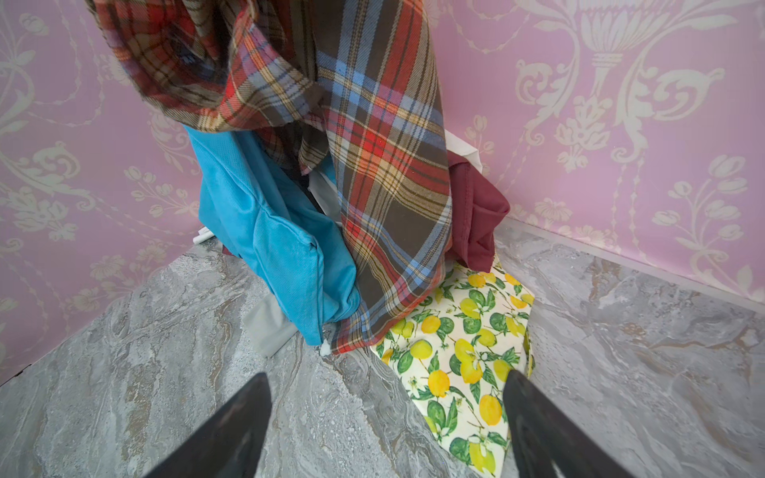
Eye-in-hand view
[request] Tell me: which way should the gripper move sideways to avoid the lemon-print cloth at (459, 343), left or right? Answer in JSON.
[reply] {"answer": "left"}
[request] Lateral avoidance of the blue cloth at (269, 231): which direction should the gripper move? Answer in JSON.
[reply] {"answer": "right"}
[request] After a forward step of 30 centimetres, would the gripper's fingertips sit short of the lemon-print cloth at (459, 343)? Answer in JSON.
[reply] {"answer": false}
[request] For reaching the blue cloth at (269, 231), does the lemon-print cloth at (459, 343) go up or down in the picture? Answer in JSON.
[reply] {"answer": "up"}
